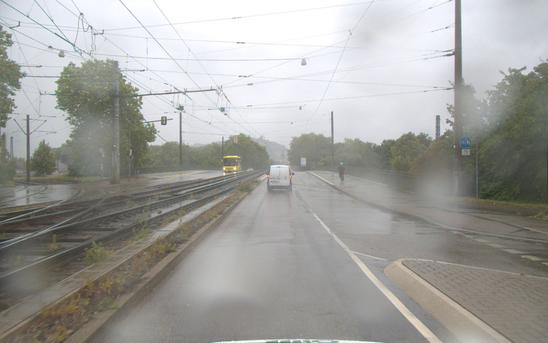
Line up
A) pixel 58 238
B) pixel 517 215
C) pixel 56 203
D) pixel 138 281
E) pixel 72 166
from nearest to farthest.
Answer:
pixel 138 281 → pixel 58 238 → pixel 517 215 → pixel 56 203 → pixel 72 166

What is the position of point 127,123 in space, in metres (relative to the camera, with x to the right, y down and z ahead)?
(-19.73, -5.66, 60.35)

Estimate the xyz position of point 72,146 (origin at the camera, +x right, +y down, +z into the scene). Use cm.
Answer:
(-2782, -282, 6235)

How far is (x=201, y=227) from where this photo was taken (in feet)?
37.0

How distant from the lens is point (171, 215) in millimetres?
12468

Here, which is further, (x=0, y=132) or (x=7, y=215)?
(x=0, y=132)

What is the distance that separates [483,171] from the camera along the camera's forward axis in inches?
1030

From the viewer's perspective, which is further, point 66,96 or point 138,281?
point 66,96

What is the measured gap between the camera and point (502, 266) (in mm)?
7858

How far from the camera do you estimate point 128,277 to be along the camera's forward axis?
575 centimetres

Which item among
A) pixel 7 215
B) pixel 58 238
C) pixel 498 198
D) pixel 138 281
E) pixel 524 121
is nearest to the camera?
pixel 138 281

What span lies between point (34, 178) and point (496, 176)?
224 ft

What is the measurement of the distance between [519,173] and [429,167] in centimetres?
572

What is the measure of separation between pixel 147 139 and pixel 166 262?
57.4m

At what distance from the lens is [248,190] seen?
94.7 feet

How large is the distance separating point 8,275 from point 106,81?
56.2 metres

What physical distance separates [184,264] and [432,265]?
3913 millimetres

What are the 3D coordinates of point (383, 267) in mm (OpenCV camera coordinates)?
(1683, 1500, 7384)

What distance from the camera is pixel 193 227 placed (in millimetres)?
11280

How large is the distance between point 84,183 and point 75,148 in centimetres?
1206

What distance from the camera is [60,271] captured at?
6.73 metres

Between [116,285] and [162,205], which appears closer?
[116,285]

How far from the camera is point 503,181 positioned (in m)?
23.5
